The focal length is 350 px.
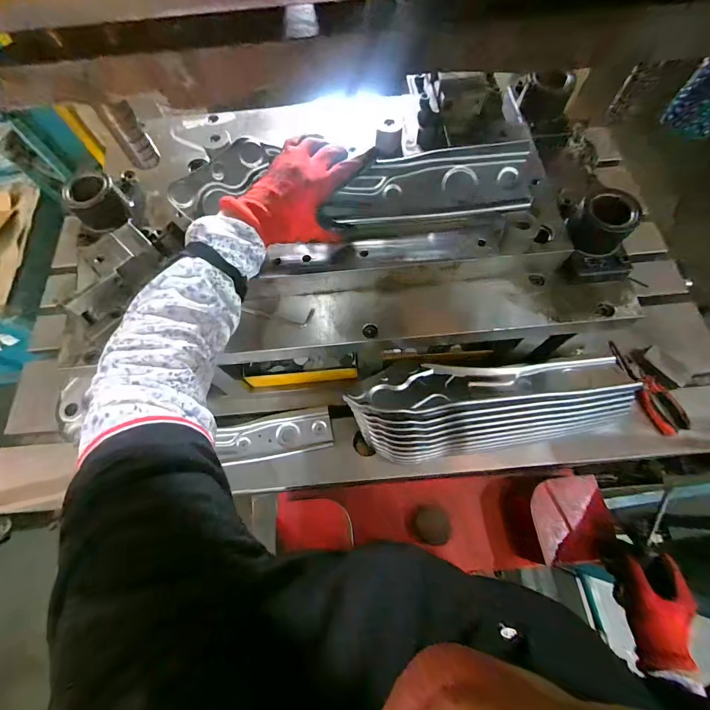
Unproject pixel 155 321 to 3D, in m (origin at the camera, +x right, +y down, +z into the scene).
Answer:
(-0.166, -0.027, 0.289)

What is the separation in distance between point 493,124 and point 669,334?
35.90 inches

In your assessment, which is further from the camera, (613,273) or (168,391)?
(613,273)

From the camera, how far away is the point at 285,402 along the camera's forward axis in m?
0.668

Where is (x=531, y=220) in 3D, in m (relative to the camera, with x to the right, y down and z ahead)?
(0.220, -0.168, 0.433)

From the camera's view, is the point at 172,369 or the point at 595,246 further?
the point at 595,246

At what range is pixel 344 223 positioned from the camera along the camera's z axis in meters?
0.430

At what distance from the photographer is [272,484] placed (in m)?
0.622

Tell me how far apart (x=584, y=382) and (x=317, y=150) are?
1.718 ft

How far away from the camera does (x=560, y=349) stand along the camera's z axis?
0.710 m

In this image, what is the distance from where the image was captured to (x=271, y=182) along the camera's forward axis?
380mm

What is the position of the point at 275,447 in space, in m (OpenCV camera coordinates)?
(-0.149, 0.172, 0.647)

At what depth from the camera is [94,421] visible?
0.248m

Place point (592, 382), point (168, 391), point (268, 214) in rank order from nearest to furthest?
1. point (168, 391)
2. point (268, 214)
3. point (592, 382)

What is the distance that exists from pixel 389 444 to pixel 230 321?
0.344 meters

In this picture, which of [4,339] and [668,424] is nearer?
[668,424]

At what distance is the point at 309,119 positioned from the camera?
2.111ft

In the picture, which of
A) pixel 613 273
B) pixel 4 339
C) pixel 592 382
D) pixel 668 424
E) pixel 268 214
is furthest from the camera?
pixel 4 339

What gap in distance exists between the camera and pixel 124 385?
0.258m

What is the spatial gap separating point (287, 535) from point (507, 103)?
32.41 inches

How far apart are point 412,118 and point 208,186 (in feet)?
1.077

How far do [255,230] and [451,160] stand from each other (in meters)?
0.261

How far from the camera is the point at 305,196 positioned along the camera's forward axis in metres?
0.369
